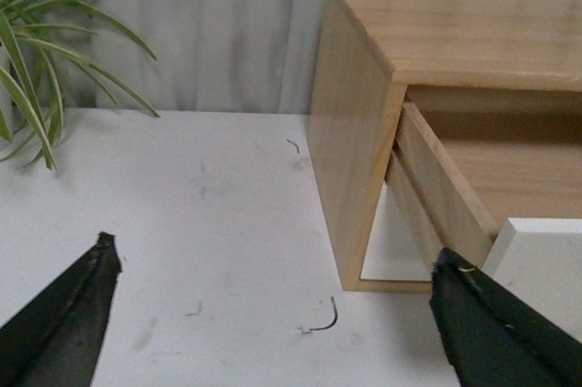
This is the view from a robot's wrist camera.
Compared with the jaws, the drawer near (511, 188) is off to the right.
The gripper's remaining advance to be level with the drawer near (511, 188) is 211 mm.
